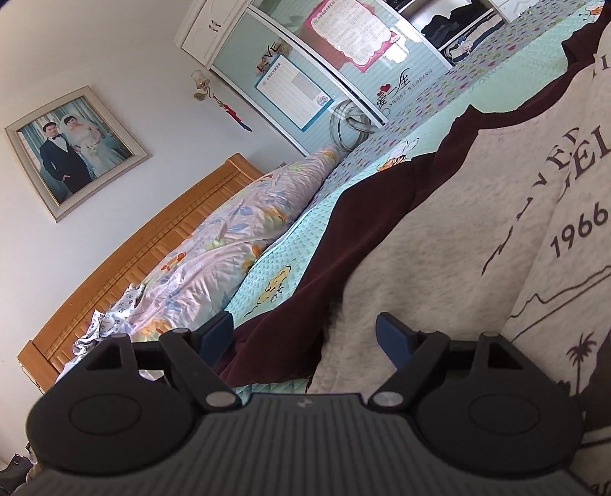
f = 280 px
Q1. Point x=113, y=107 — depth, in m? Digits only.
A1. 1.498

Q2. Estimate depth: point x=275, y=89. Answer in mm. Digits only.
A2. 2223

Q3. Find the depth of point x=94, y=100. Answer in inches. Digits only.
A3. 54.9

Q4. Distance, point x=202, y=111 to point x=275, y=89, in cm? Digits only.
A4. 68.4

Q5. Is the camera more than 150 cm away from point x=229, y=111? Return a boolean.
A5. true

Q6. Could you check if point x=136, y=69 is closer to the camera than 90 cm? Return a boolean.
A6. false

